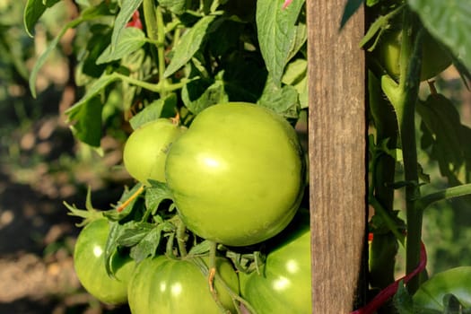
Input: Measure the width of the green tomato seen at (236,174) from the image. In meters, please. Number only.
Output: 0.081
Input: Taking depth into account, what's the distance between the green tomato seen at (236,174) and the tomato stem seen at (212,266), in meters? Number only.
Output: 0.071
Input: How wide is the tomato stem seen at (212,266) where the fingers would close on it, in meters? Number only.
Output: 0.004
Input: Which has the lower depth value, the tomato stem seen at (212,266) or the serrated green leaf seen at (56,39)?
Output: tomato stem
